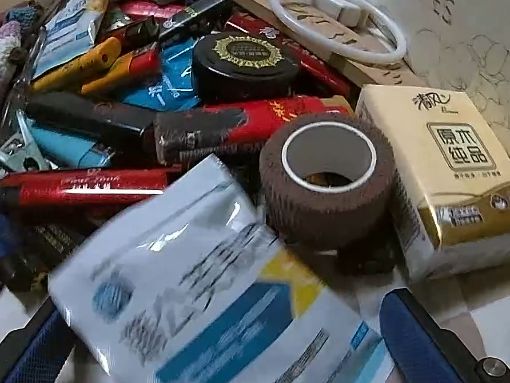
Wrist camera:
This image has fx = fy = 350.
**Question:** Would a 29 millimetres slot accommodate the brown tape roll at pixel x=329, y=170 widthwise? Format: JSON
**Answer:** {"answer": false}

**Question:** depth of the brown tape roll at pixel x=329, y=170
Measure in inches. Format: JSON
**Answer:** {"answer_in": 4.6}

